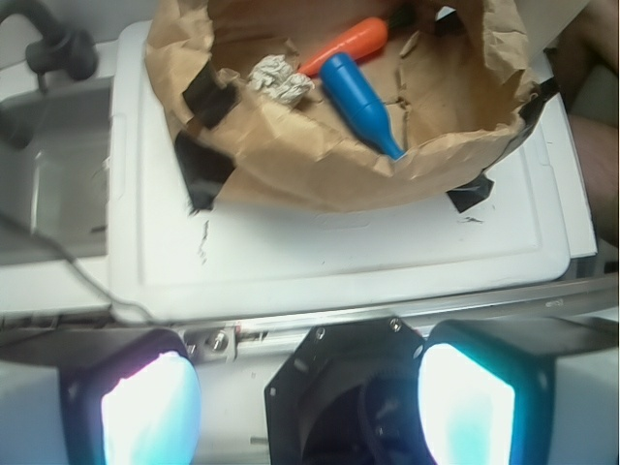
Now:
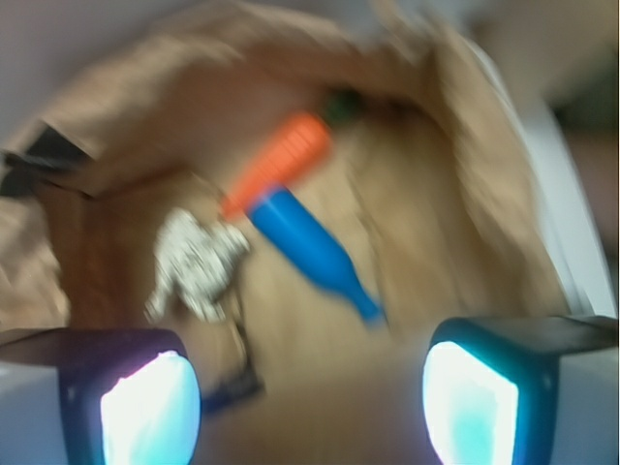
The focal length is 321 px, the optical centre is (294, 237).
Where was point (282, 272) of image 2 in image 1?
[333, 123]
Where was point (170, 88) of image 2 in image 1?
out of view
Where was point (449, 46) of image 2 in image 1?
out of view
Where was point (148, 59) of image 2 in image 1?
out of view
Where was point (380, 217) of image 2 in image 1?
[413, 101]
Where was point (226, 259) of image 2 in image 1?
[301, 87]
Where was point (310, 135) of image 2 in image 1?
[374, 30]
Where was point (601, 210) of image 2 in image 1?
[590, 172]
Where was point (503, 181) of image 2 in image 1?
[503, 36]
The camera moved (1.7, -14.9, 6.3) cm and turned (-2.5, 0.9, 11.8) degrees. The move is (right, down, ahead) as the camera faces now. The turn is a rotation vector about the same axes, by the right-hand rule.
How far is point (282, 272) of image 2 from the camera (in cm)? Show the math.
Match in image 1: (333, 123)
Lens distortion: small
Without the rotation = (333, 123) rotated by (2.5, -0.9, -11.8) degrees = (303, 102)
Disparity in y = 102 - 272 = -170 px
Pixels from centre = 102 - 237 = -135 px
Depth = (focal length · move down - pixels from centre · move ahead) / disparity = (321 · (-14.9) - (-135) · 6.3) / (-170) = (-4782.9 - (-850.5)) / (-170) = -3932.4 / (-170) = 23.1 cm
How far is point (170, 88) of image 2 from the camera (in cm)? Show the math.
Match in image 1: out of view, so can't triangulate
Depth by eye ≈ 15.2 cm
